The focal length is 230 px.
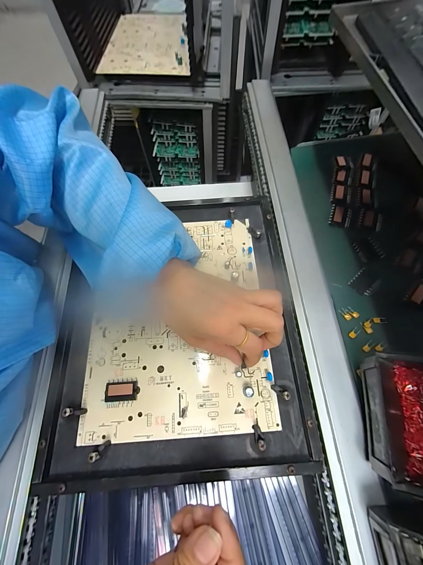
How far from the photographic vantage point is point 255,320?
0.208 meters

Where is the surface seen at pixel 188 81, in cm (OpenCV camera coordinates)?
(-5.0, -44.8, 51.2)

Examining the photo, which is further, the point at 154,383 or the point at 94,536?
the point at 94,536

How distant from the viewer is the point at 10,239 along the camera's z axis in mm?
249

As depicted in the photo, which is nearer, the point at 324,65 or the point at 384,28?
the point at 384,28

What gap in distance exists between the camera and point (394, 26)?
0.711ft

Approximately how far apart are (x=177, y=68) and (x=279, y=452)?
0.706 m

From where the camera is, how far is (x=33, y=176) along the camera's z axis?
196 millimetres

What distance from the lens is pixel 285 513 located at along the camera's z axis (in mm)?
272

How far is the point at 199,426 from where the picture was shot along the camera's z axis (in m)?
0.234

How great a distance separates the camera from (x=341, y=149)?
1.190 ft

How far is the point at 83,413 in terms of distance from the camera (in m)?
0.240

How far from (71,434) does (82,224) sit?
0.215m

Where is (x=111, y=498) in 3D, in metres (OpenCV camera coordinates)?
(-0.140, 0.300, 0.318)

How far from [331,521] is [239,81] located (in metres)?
1.125

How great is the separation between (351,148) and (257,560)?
1.807 ft

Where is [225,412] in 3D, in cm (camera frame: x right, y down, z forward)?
(1.5, 13.5, 23.9)

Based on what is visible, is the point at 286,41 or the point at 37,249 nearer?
the point at 37,249

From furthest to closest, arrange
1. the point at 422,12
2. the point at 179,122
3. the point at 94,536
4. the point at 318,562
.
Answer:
the point at 179,122, the point at 94,536, the point at 318,562, the point at 422,12

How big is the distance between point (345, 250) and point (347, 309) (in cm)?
8.2

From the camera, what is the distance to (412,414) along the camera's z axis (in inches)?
8.61

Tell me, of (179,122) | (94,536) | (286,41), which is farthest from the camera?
(179,122)

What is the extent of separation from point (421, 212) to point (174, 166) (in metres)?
0.622
